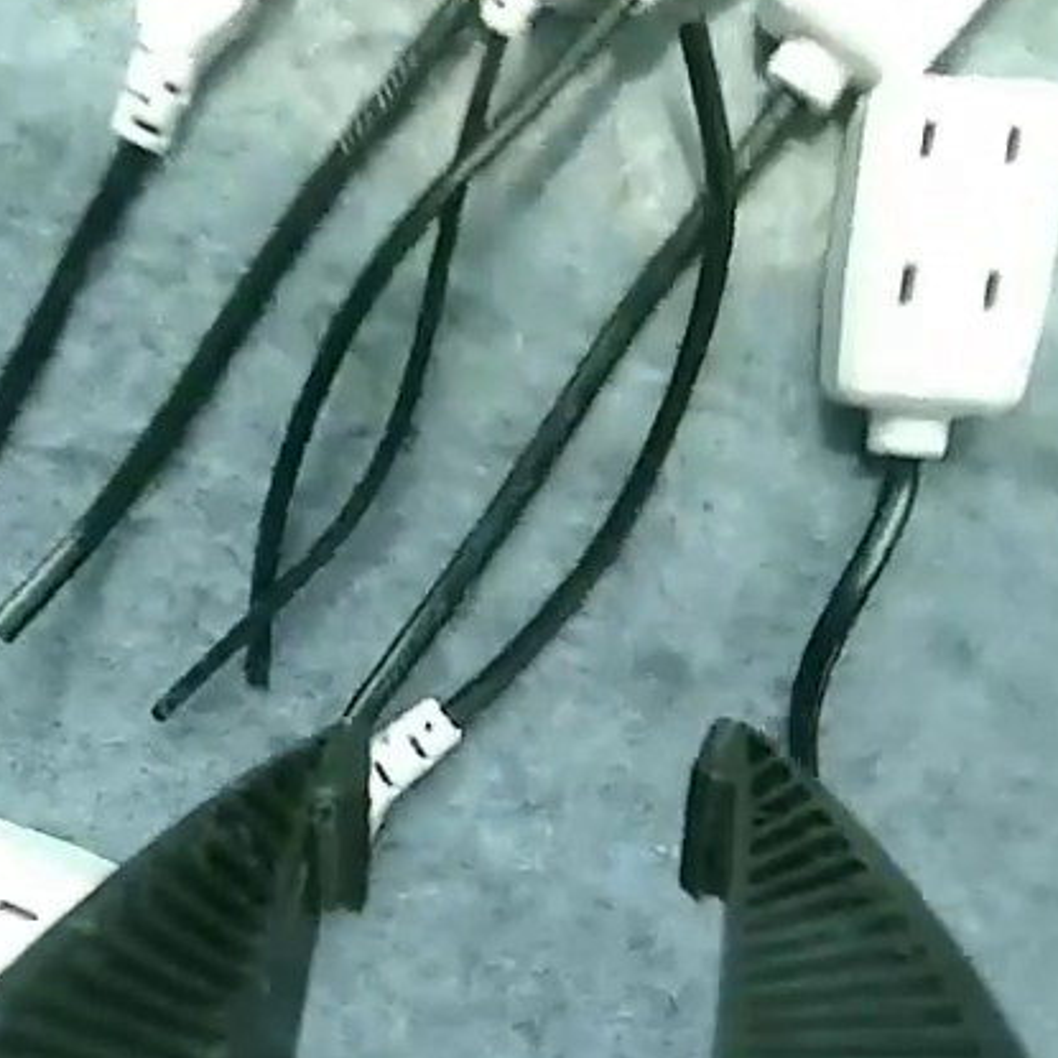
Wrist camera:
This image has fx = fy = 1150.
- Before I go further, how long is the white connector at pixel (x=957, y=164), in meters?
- It comes to about 0.055 m.
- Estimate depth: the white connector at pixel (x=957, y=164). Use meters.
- Close to 0.165 m.
